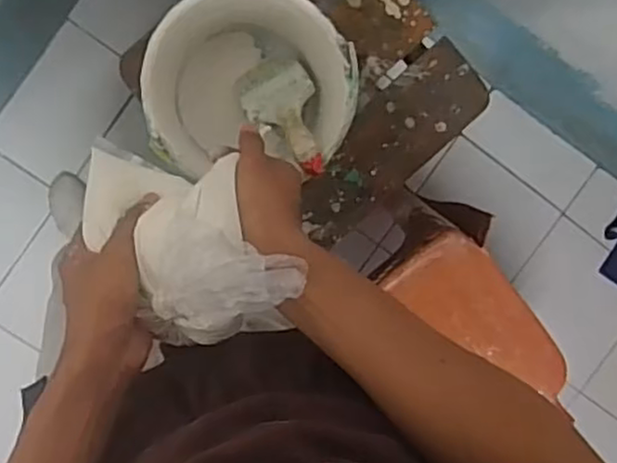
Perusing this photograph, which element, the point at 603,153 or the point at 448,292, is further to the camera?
the point at 603,153

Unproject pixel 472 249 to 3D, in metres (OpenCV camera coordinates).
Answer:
(0.246, 0.026, 1.047)

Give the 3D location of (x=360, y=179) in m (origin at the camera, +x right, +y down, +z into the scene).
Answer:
(0.056, -0.056, 0.761)

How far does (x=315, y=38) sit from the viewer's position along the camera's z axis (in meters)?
0.631

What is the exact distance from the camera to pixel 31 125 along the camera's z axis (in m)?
1.393

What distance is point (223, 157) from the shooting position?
546mm

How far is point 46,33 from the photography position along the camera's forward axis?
1344 mm

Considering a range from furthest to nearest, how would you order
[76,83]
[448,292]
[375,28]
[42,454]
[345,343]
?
[76,83], [448,292], [375,28], [345,343], [42,454]

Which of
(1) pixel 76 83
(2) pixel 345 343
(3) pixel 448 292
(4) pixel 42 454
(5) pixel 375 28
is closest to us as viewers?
(4) pixel 42 454

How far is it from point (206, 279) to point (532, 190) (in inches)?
46.61

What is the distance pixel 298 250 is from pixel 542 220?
113.1 cm

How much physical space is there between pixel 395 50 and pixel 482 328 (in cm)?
51.6

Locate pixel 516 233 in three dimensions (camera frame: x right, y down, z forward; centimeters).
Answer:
(44.3, 0.4, 149.2)

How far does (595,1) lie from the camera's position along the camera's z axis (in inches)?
35.27

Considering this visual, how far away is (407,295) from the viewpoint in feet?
3.433

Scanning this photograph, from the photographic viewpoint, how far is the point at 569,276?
152.2 centimetres

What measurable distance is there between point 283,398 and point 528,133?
1220mm

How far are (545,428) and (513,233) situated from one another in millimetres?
1142

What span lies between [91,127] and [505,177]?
0.870 meters

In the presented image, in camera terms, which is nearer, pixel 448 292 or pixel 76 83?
pixel 448 292

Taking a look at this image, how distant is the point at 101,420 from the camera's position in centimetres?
44.9

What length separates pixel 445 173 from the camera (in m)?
1.464

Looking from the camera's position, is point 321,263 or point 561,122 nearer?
point 321,263
